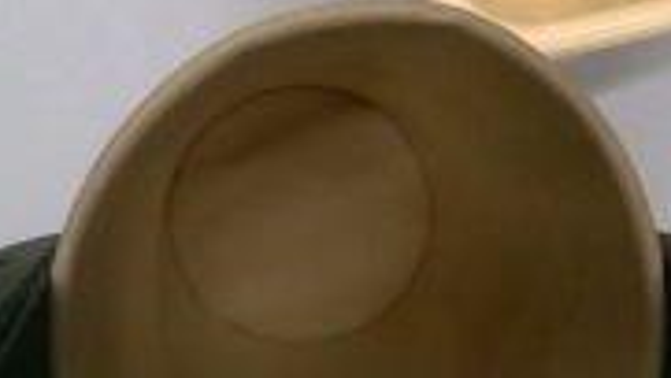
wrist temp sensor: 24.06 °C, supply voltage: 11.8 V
### From the camera, how far is the cup @ (354, 346)? Answer in m. Answer in a sentence.
The cup @ (354, 346) is at a depth of 0.156 metres.

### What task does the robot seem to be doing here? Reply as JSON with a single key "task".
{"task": "holding or picking up a brown paper cup"}

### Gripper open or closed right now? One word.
Open

### Which is closer: the point at (350, 153), the point at (554, 53)? Answer in a sentence.
In the comparison between the point at (350, 153) and the point at (554, 53), the closer to the camera is the point at (350, 153).

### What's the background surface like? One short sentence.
It's a plain, pale grey surface.

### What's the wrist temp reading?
24.06 °C

